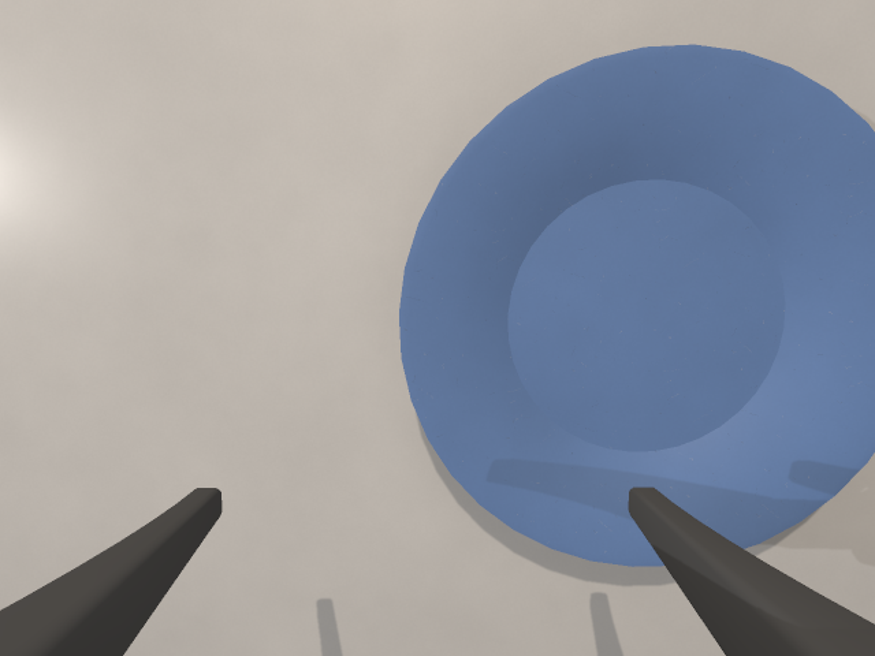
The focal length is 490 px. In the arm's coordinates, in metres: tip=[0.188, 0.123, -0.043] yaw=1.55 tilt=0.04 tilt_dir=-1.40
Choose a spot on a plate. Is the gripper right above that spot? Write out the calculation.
Plate: pixel (651, 301)
Spot straight below the gripper: (432, 427)
Error right in the image: about 0.075 m
Error up in the image: about 0.043 m
Image right, in the arm's axes = (cos(yaw), sin(yaw)) = (cos(1.55), sin(1.55)) = (0.021, 1.000)
Image up, in the arm's axes = (-sin(yaw), cos(yaw)) = (-1.000, 0.021)
Move = error right * image right + error up * image up = 0.075 * (0.021, 1.000) + 0.043 * (-1.000, 0.021) = (-0.041, 0.076) m
Goal = tip + move = (0.188, 0.123) + (-0.041, 0.076) = (0.147, 0.199) m
Distance to move = sqrt((-0.041)^2 + 0.076^2) = 0.086 m
Lined up (within 0.02 m)? 0.086 >= 0.02, so no
